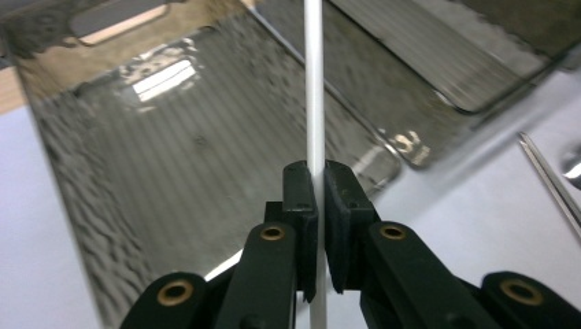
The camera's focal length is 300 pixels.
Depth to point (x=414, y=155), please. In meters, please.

0.223 m

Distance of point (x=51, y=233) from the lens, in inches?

8.6 in

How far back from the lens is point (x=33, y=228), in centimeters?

22.0 cm

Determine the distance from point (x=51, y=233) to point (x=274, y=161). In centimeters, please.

17.4 cm

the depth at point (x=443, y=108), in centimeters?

17.4 cm

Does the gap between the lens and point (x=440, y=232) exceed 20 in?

No

